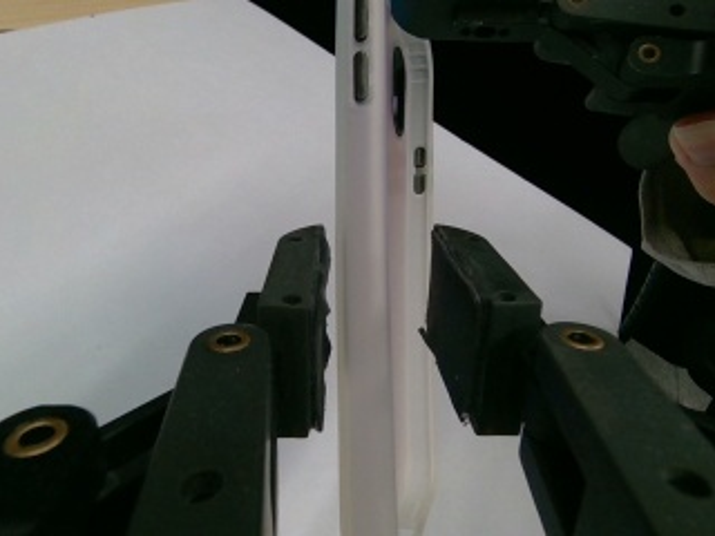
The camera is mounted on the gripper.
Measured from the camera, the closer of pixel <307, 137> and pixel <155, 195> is pixel <155, 195>.
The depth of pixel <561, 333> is 8 centimetres.
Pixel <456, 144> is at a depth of 49 centimetres.
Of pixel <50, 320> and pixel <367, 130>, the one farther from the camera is pixel <50, 320>.
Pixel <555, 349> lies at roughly 7 centimetres from the camera.
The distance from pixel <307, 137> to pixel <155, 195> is 15 centimetres.
